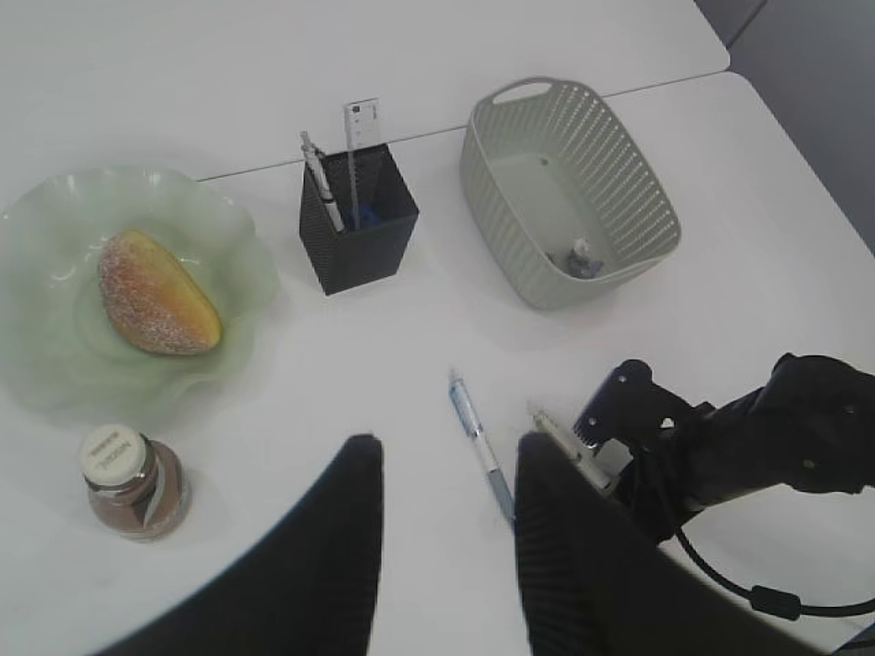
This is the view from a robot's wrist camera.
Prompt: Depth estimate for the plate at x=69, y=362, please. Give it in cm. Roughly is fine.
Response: 53 cm

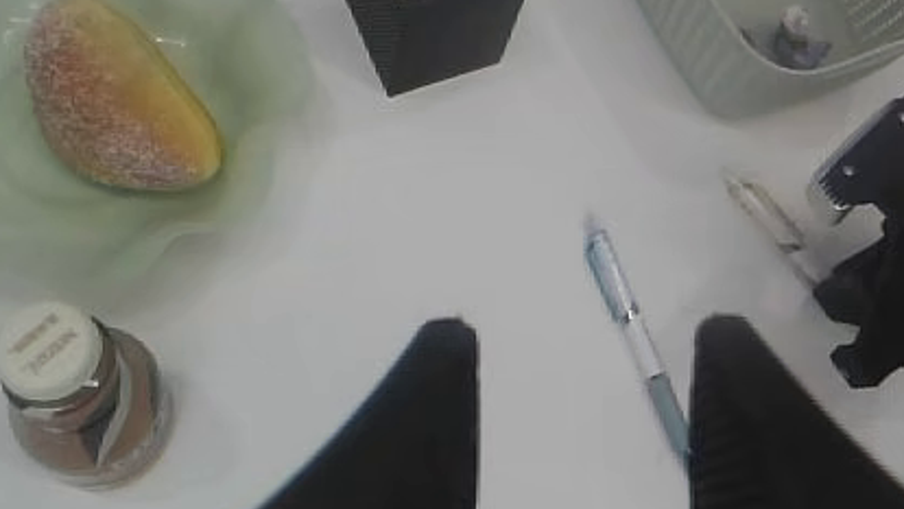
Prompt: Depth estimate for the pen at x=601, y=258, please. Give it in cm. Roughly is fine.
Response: 60 cm

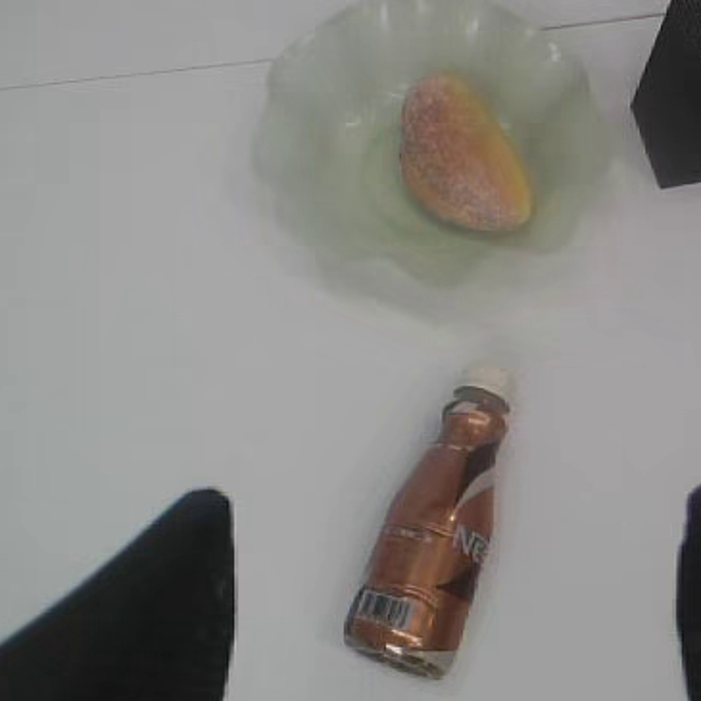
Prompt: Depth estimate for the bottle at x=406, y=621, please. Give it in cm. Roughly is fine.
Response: 45 cm

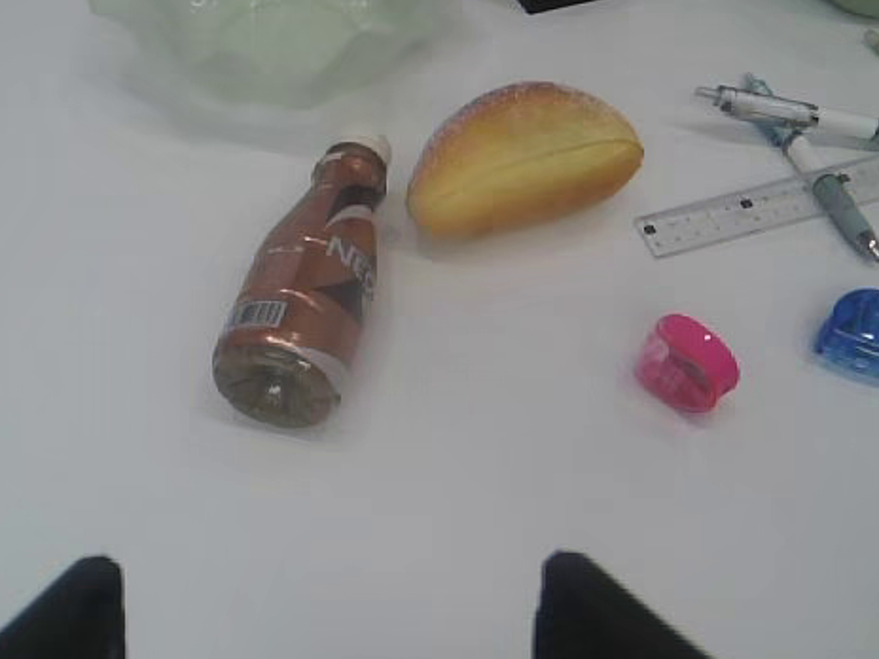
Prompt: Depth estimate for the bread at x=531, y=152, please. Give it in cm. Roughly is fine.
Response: 44 cm

